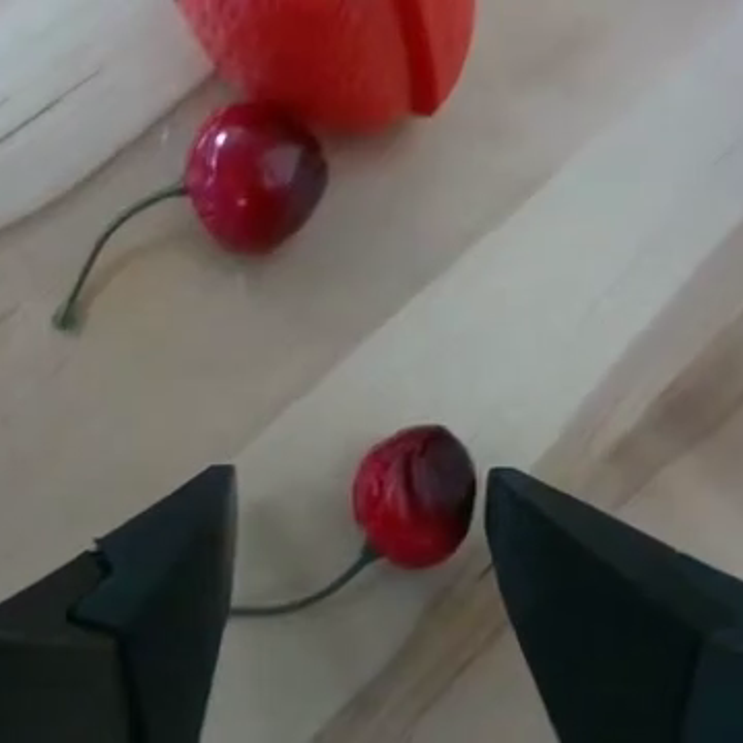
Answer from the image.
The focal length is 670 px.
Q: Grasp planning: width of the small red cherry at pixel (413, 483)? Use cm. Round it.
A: 2 centimeters
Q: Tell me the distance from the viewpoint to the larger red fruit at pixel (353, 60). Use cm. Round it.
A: 9 centimeters
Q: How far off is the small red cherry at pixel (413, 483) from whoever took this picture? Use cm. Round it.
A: 10 centimeters
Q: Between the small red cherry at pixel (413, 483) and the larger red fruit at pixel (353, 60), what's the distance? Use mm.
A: 63 millimeters
